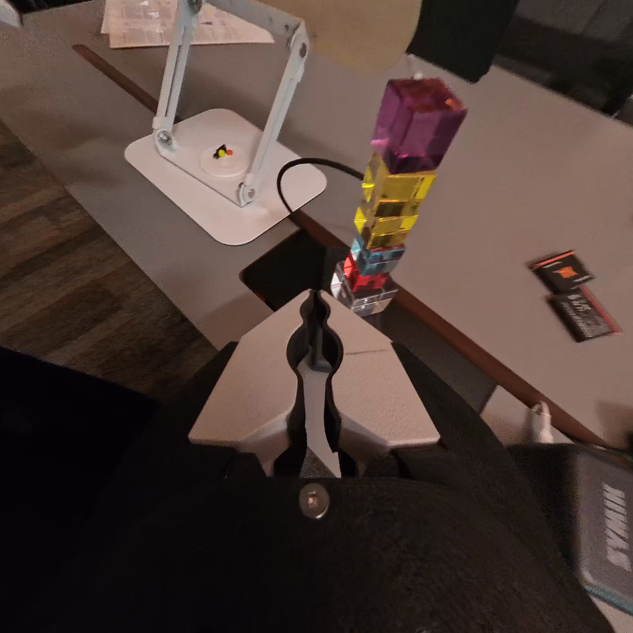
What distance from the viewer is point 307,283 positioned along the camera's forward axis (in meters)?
0.277

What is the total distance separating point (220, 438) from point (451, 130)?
0.444 feet

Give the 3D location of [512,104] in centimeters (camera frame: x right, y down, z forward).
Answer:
(34.9, -37.8, 47.2)

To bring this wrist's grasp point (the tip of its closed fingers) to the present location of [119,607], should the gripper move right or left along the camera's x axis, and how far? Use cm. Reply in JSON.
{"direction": "left", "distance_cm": 2.8}

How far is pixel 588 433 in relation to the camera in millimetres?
232

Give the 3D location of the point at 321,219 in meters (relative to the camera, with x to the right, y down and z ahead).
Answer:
(0.006, -0.116, 0.317)

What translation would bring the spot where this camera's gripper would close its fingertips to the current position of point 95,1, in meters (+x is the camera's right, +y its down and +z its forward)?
(-0.433, -0.604, 0.367)

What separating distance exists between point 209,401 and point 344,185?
0.340 meters

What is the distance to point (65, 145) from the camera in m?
0.338

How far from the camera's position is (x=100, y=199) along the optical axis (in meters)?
0.304

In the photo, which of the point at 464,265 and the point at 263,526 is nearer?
the point at 263,526

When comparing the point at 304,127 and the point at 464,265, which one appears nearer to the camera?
the point at 464,265

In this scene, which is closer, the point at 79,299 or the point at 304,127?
the point at 304,127

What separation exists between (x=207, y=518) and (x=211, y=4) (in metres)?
0.442

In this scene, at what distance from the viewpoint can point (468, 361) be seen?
0.252 m

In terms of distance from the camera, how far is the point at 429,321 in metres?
0.271

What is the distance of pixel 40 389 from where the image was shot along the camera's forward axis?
0.773 feet

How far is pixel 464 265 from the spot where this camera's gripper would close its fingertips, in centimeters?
22.9

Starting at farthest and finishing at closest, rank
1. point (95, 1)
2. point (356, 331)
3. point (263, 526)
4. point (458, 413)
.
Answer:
point (95, 1)
point (356, 331)
point (458, 413)
point (263, 526)

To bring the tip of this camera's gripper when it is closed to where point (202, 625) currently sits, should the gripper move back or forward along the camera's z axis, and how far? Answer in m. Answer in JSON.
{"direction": "back", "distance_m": 0.116}

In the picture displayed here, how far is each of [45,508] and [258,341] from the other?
0.190 meters

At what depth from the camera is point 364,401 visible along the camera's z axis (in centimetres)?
7.4

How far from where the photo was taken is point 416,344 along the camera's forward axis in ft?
0.840

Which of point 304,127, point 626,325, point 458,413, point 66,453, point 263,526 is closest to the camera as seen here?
point 263,526

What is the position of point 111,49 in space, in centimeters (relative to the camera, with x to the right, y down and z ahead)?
(-34.4, -44.9, 44.7)

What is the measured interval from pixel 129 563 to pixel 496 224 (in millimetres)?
420

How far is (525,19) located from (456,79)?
1.394 feet
